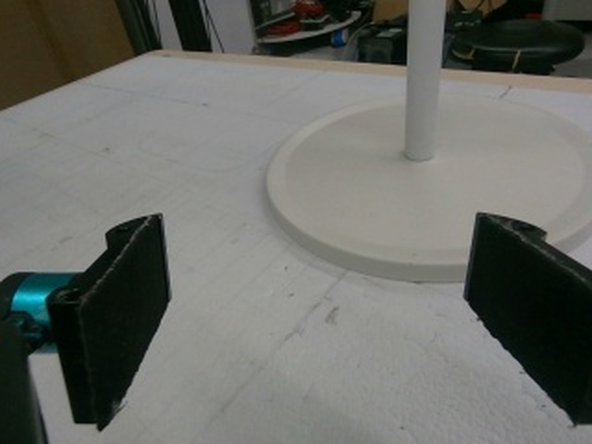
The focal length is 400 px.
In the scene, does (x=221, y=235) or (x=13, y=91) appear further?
(x=13, y=91)

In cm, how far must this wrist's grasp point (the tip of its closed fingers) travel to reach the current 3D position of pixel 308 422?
7.9

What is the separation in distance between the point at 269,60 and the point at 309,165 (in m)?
0.324

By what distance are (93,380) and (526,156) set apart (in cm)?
26.3

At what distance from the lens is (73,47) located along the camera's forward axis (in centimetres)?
127.5

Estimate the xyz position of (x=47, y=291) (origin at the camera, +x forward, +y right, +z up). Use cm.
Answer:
(7.1, -4.6, -1.3)

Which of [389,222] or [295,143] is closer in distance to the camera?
[389,222]

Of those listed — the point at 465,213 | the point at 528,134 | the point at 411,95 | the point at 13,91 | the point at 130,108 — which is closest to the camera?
the point at 465,213

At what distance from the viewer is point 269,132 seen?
1.186 ft

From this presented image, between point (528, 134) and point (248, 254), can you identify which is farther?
point (528, 134)

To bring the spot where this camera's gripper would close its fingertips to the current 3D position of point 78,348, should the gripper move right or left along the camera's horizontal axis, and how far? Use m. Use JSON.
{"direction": "left", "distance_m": 0.038}

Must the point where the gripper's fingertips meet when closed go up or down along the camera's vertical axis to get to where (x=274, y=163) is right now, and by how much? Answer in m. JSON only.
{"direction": "up", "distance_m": 0.048}

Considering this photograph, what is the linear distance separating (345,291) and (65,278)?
145mm

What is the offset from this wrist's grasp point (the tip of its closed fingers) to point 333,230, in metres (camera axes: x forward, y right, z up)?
(0.108, 0.017, 0.002)

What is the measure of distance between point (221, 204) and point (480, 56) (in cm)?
101.2

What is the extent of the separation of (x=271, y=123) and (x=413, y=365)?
269 mm

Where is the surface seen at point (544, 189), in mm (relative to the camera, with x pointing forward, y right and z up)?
(223, 134, 17)

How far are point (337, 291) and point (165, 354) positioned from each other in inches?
3.44

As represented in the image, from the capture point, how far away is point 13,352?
2.13 inches

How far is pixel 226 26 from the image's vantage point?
2.080 metres

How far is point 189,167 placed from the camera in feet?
1.083

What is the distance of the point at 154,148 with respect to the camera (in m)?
0.370

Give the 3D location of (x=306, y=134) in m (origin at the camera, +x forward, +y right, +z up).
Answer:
(0.319, 0.008, 0.069)

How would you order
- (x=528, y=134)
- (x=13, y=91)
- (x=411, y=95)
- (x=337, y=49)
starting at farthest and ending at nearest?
(x=337, y=49), (x=13, y=91), (x=528, y=134), (x=411, y=95)

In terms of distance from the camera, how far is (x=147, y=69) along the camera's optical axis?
0.615m

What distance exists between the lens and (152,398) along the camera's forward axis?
0.167 meters

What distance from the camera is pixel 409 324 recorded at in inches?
7.09
